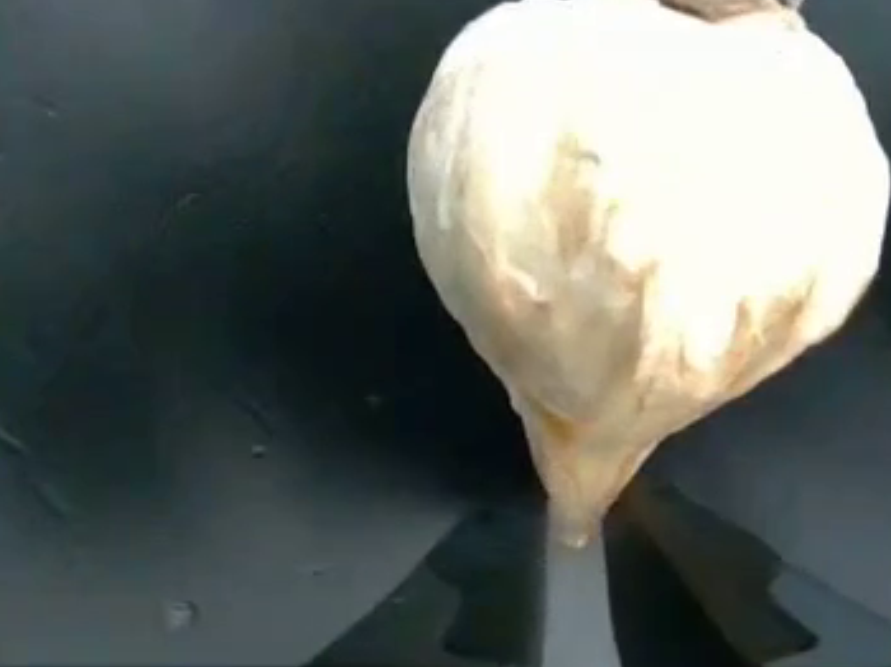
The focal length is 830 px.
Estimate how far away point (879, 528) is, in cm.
11.9
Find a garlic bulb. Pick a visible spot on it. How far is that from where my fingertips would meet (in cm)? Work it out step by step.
Where the fingertips would meet: pixel (591, 501), depth: about 10.9 cm
Garlic bulb: pixel (650, 166), depth: about 7.3 cm
Ahead = object depth - fingertip depth = 7.3 - 10.9 = -3.6 cm
Right of the fingertips: about 0.2 cm
Down from the fingertips: about -3.5 cm
Total distance = sqrt(ahead^2 + right^2 + down^2) = sqrt((-3.6)^2 + 0.2^2 + (-3.5)^2) = 5.0 cm
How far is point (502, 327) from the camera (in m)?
0.077
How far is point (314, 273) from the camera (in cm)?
9.8
